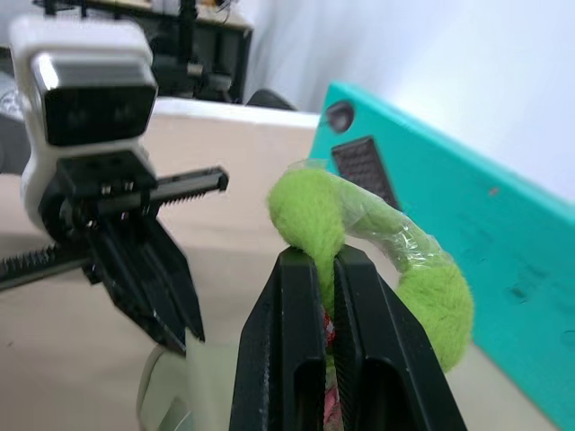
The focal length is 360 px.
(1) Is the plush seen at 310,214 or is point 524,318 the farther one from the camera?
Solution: Looks like point 524,318.
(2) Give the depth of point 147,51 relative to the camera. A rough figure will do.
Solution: Estimated at 16 centimetres.
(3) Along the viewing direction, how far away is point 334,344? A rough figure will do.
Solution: About 8 centimetres.
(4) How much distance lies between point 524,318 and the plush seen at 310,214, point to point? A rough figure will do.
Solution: It's about 31 centimetres.
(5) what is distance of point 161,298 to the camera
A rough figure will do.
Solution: Somewhere near 15 centimetres.
